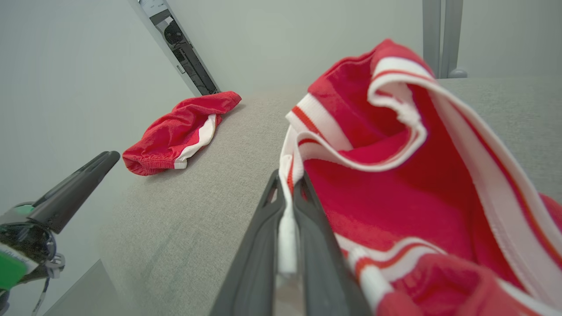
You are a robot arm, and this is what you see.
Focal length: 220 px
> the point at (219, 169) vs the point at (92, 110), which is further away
the point at (92, 110)
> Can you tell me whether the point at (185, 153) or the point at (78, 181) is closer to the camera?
the point at (78, 181)
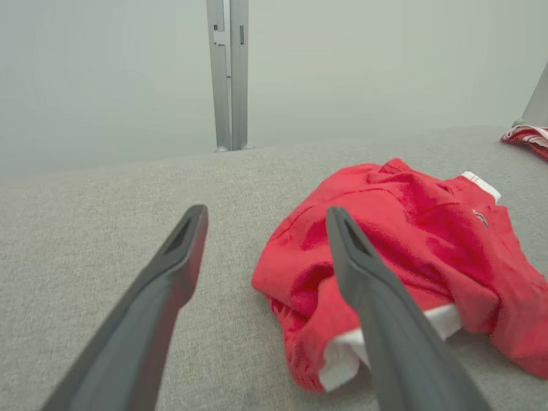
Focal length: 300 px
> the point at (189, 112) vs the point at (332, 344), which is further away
the point at (189, 112)
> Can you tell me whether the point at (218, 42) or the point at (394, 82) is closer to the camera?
the point at (218, 42)
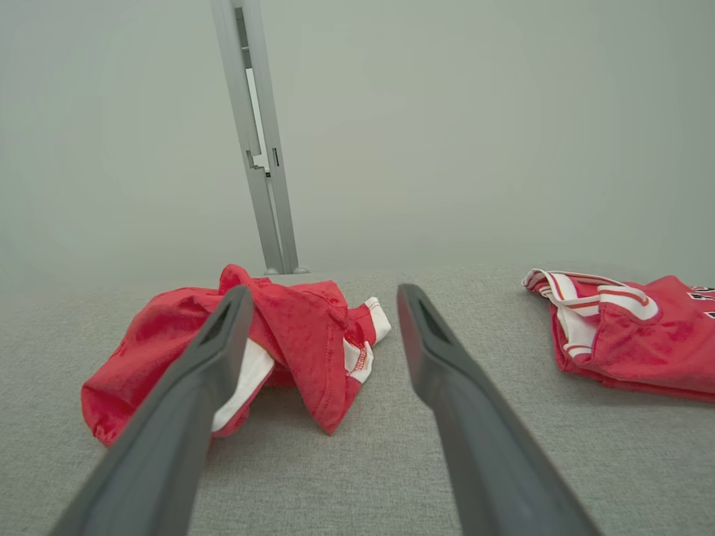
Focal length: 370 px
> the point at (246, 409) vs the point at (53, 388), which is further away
the point at (53, 388)
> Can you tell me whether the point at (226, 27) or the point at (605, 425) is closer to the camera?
the point at (605, 425)
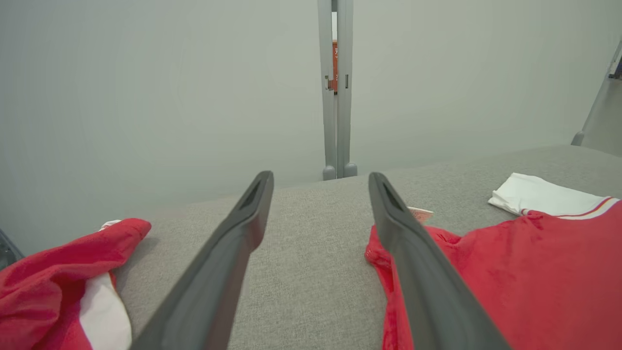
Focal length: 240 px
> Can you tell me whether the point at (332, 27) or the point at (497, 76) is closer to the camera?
the point at (332, 27)
